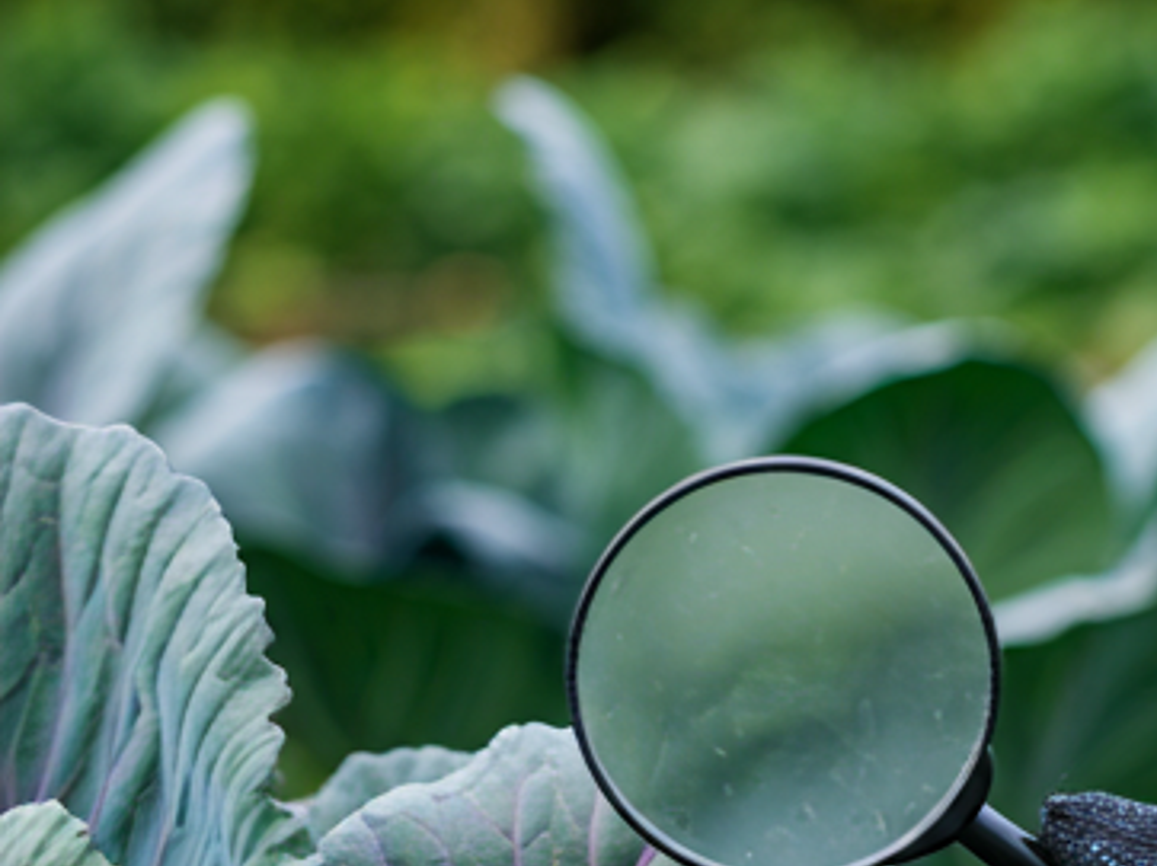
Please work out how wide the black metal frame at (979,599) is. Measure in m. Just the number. 0.073
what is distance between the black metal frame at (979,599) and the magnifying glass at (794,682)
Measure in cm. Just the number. 3.9
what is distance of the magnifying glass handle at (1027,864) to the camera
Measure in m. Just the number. 0.472
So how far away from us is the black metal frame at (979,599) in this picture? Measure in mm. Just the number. 458
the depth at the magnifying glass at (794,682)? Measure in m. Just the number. 0.478
